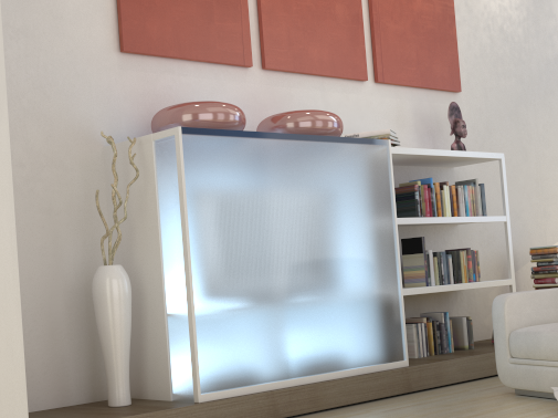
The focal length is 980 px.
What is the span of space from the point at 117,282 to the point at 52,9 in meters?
1.56

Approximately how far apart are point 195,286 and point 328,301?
0.98 metres

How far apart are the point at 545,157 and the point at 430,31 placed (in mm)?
1792

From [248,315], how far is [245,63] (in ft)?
6.00

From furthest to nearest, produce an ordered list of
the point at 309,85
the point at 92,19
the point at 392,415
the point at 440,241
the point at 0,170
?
the point at 440,241 → the point at 309,85 → the point at 92,19 → the point at 392,415 → the point at 0,170

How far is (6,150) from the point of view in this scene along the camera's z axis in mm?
4223

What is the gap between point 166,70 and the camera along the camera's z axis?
5.81 meters

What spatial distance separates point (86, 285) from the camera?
5.26 meters

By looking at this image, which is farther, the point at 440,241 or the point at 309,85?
the point at 440,241

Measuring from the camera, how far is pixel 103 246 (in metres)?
5.04

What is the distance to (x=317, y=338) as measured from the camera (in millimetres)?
5491

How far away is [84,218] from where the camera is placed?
530cm

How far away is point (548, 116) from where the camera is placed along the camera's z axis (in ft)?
28.7

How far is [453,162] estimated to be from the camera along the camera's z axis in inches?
287

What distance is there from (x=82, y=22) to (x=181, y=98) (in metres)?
0.77

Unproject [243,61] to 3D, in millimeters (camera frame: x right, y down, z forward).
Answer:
(-225, -927, 6212)

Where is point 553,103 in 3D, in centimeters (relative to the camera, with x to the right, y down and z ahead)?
(240, -92, 883)

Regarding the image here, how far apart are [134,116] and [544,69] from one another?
4.51 metres

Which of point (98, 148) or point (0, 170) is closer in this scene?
point (0, 170)

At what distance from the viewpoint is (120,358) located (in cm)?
492

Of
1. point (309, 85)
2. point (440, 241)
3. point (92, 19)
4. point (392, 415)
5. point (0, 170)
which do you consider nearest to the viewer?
point (0, 170)

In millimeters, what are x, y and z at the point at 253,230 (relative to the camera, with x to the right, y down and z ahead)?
(-137, 116, 5239)
